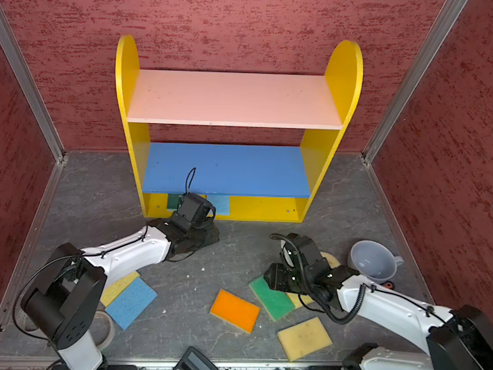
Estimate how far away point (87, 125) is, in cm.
118.0
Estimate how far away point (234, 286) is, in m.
0.910
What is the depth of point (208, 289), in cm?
89.9
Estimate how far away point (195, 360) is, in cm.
75.8
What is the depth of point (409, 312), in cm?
49.8
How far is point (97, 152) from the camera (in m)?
1.240
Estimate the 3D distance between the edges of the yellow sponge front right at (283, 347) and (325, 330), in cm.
11.7
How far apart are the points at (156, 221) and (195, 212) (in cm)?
8.8
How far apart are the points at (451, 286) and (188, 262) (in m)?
0.717
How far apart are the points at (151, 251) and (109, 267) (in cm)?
11.2
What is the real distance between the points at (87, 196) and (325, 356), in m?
0.849
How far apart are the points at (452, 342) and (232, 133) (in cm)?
90.0
